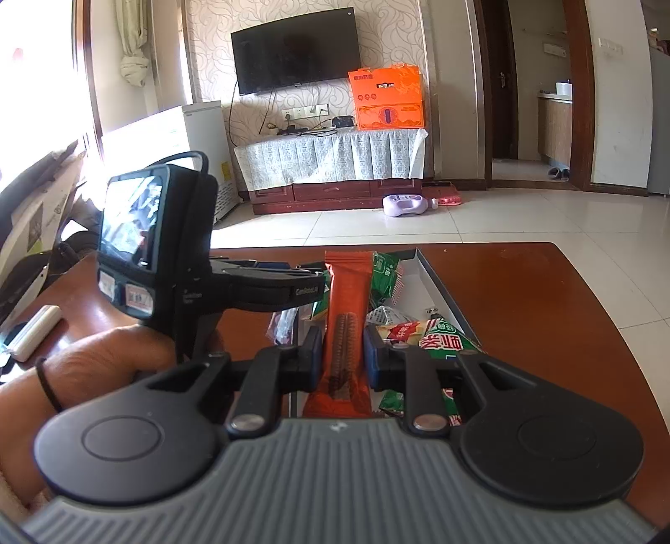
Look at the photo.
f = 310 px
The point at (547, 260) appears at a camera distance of 16.9 inches.
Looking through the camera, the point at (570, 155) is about 86.1 inches away.
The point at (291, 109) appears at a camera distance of 86.1 inches.
